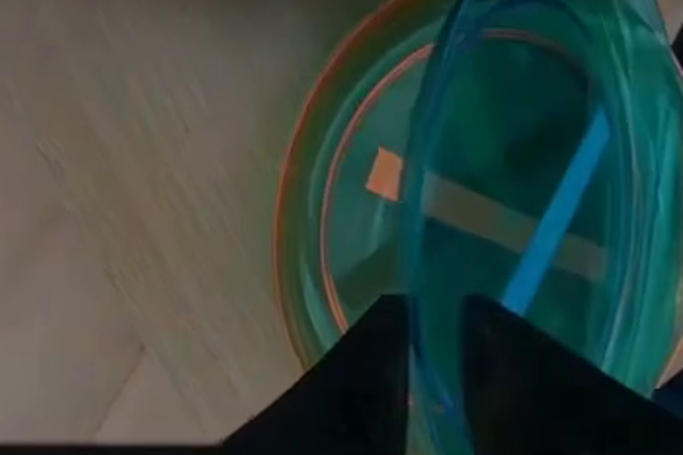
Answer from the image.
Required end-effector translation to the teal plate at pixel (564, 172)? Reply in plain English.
The arm brings its fingertips to the teal plate at pixel (564, 172) by translating the gripper 4.6 cm to the right, 0.1 cm up and 9.2 cm forward.
